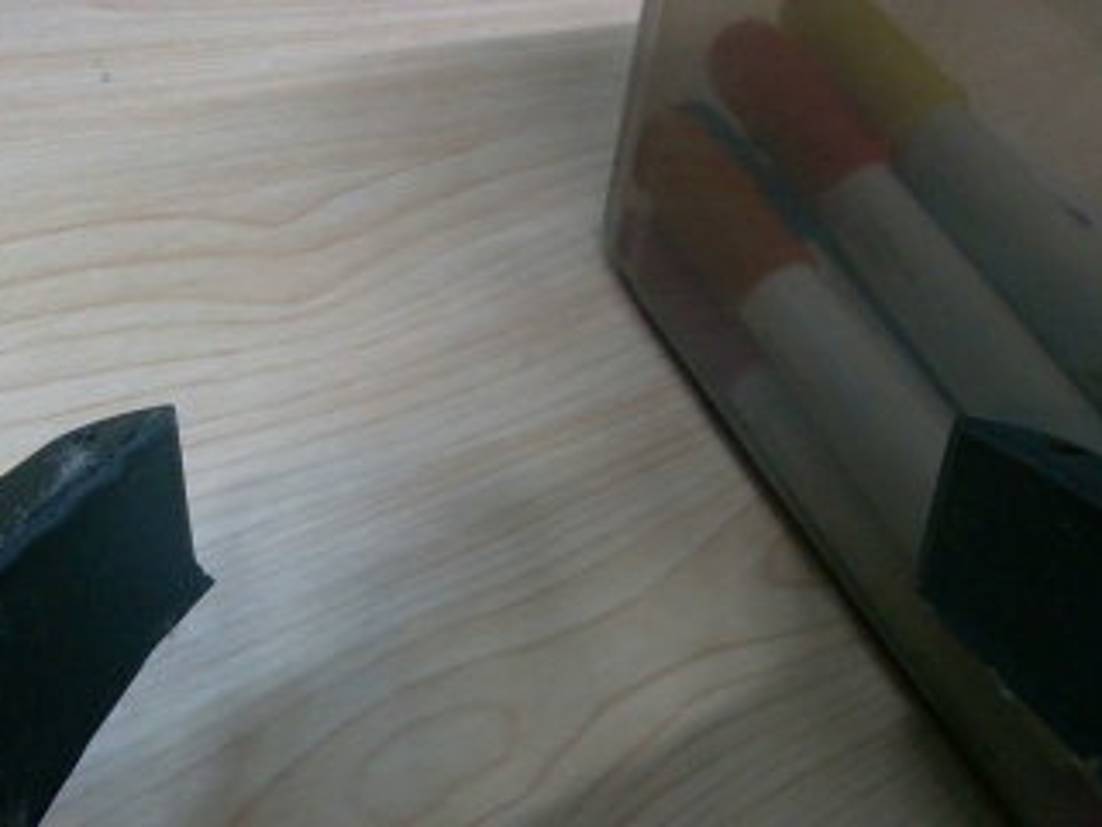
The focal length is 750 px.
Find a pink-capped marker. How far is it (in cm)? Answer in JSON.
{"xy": [1003, 384], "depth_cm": 8.4}
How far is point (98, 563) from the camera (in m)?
0.072
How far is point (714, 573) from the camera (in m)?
0.134
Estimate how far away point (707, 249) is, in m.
0.139
